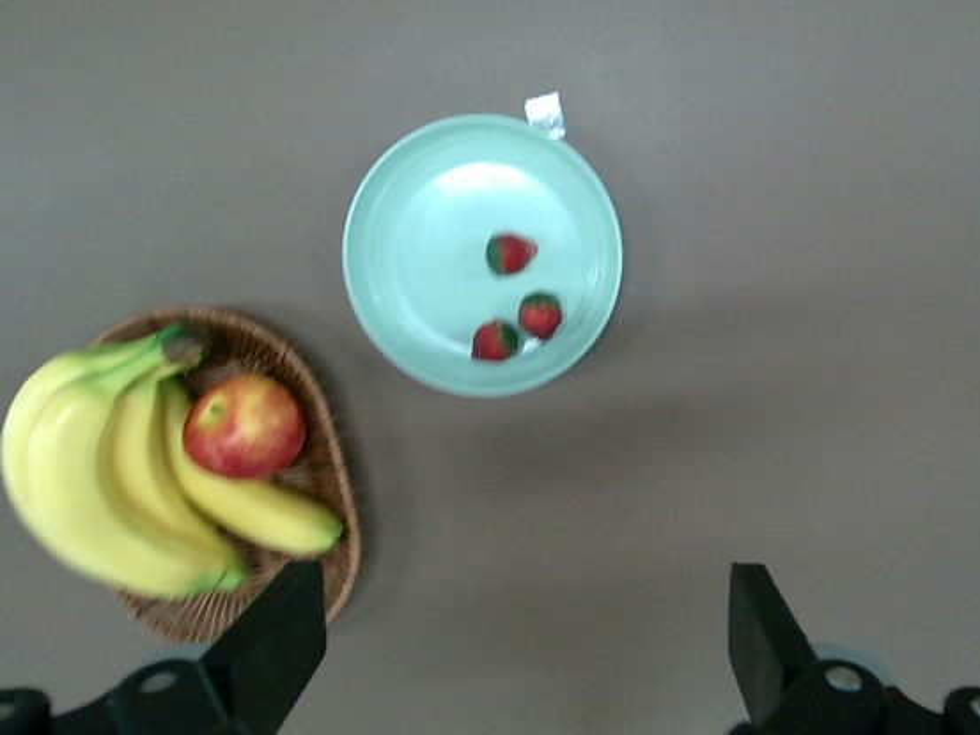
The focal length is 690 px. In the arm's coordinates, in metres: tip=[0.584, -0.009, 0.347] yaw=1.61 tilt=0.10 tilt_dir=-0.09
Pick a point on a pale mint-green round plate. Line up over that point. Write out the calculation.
Pale mint-green round plate: pixel (466, 177)
Where the gripper would land: (564, 315)
Error right in the picture ~ -0.069 m
Error up in the picture ~ 0.101 m
Picture right, in the arm's axes = (cos(yaw), sin(yaw)) = (cos(1.61), sin(1.61)) = (-0.039, 0.999)
Picture up, in the arm's axes = (-sin(yaw), cos(yaw)) = (-0.999, -0.039)
Move = error right * picture right + error up * picture up = -0.069 * (-0.039, 0.999) + 0.101 * (-0.999, -0.039) = (-0.098, -0.073) m
Target = tip + move = (0.584, -0.009) + (-0.098, -0.073) = (0.486, -0.082) m
Distance to move = sqrt((-0.098)**2 + (-0.073)**2) = 0.122 m
Lined up before the move (within 0.02 m)? 0.122 >= 0.02, so no
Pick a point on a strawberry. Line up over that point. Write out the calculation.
Strawberry: pixel (541, 314)
Where the gripper would land: (564, 315)
Error right in the picture ~ -0.017 m
Error up in the picture ~ 0.004 m
Picture right, in the arm's axes = (cos(yaw), sin(yaw)) = (cos(1.61), sin(1.61)) = (-0.039, 0.999)
Picture up, in the arm's axes = (-sin(yaw), cos(yaw)) = (-0.999, -0.039)
Move = error right * picture right + error up * picture up = -0.017 * (-0.039, 0.999) + 0.004 * (-0.999, -0.039) = (-0.003, -0.017) m
Target = tip + move = (0.584, -0.009) + (-0.003, -0.017) = (0.581, -0.026) m
Distance to move = sqrt((-0.003)**2 + (-0.017)**2) = 0.017 m
Lined up before the move (within 0.02 m)? 0.017 < 0.02, so yes
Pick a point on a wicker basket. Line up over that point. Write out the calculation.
Wicker basket: pixel (241, 344)
Where the gripper would land: (564, 315)
Error right in the picture ~ -0.240 m
Error up in the picture ~ -0.017 m
Picture right, in the arm's axes = (cos(yaw), sin(yaw)) = (cos(1.61), sin(1.61)) = (-0.039, 0.999)
Picture up, in the arm's axes = (-sin(yaw), cos(yaw)) = (-0.999, -0.039)
Move = error right * picture right + error up * picture up = -0.240 * (-0.039, 0.999) + (-0.017) * (-0.999, -0.039) = (0.026, -0.239) m
Target = tip + move = (0.584, -0.009) + (0.026, -0.239) = (0.610, -0.248) m
Distance to move = sqrt(0.026**2 + (-0.239)**2) = 0.240 m
Lined up before the move (within 0.02 m)? 0.240 >= 0.02, so no
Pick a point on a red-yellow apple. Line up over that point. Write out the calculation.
Red-yellow apple: pixel (245, 429)
Where the gripper would land: (564, 315)
Error right in the picture ~ -0.215 m
Error up in the picture ~ -0.063 m
Picture right, in the arm's axes = (cos(yaw), sin(yaw)) = (cos(1.61), sin(1.61)) = (-0.039, 0.999)
Picture up, in the arm's axes = (-sin(yaw), cos(yaw)) = (-0.999, -0.039)
Move = error right * picture right + error up * picture up = -0.215 * (-0.039, 0.999) + (-0.063) * (-0.999, -0.039) = (0.071, -0.212) m
Target = tip + move = (0.584, -0.009) + (0.071, -0.212) = (0.655, -0.221) m
Distance to move = sqrt(0.071**2 + (-0.212)**2) = 0.224 m
Lined up before the move (within 0.02 m)? 0.224 >= 0.02, so no
